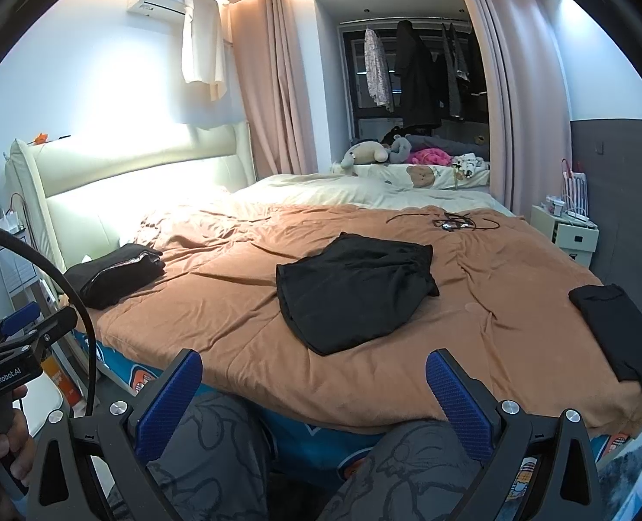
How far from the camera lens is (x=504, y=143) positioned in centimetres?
143.4

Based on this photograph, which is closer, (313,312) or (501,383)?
(501,383)

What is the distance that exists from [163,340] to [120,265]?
0.310 metres

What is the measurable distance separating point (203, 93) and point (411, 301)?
1.900 metres

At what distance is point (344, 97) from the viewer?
2119 mm

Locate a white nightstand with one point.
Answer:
(565, 233)

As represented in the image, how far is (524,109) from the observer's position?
1.284 meters

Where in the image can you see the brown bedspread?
[491, 293]

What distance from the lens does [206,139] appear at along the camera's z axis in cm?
163.0

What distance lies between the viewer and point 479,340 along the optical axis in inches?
15.28

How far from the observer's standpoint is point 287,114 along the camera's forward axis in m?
1.769

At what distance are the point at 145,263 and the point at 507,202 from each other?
2.040 meters

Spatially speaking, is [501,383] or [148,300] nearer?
[501,383]

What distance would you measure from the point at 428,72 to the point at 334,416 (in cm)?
247.0

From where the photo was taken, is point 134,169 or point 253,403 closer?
point 253,403

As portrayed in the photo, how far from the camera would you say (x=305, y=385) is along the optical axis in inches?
13.32

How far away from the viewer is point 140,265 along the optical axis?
0.621 meters

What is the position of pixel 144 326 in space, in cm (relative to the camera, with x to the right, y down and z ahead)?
(-36.2, 13.0, 47.0)

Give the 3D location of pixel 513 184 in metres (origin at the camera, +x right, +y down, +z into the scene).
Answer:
(1.334, -0.552, 1.524)
